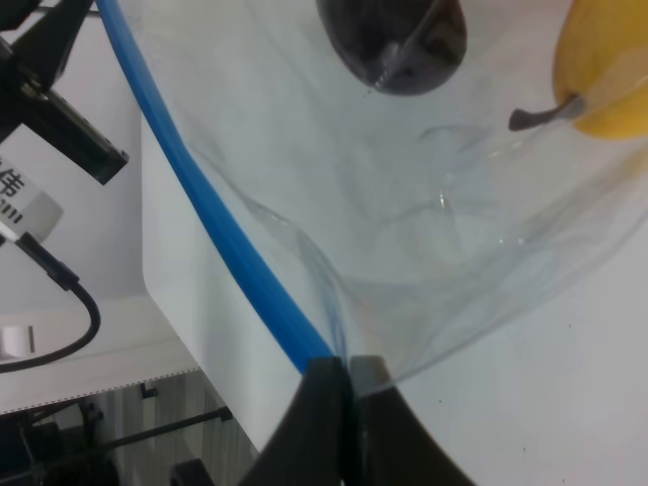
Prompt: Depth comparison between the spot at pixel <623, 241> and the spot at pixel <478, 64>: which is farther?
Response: The farther one is the spot at pixel <478, 64>.

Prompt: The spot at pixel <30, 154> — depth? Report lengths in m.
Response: Estimated at 0.715 m.

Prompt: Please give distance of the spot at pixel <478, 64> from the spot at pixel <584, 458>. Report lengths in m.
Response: Looks like 0.174 m.

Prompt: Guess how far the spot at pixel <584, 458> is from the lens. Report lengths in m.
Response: Depth: 0.256 m.

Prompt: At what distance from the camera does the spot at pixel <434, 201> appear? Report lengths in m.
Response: 0.309 m.

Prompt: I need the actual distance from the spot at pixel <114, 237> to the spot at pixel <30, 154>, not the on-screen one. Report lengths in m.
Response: Somewhere around 0.166 m.

